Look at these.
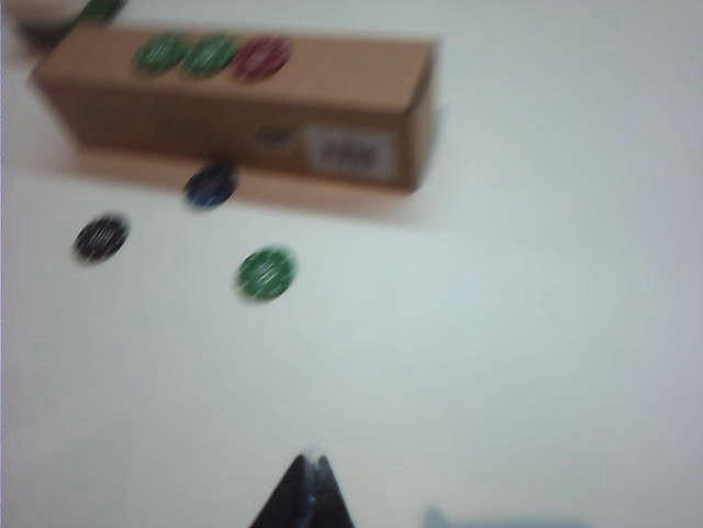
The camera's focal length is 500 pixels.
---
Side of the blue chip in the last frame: left.
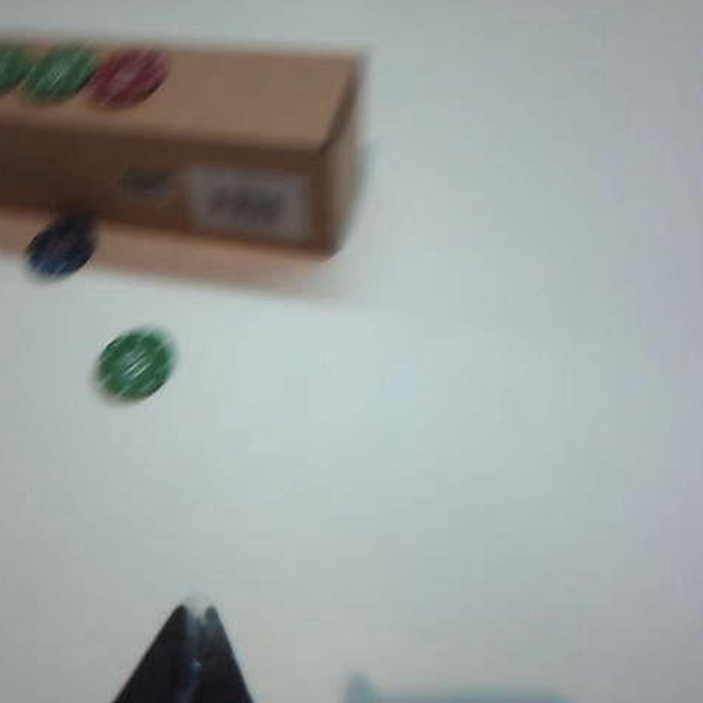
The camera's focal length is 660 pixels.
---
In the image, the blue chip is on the left.
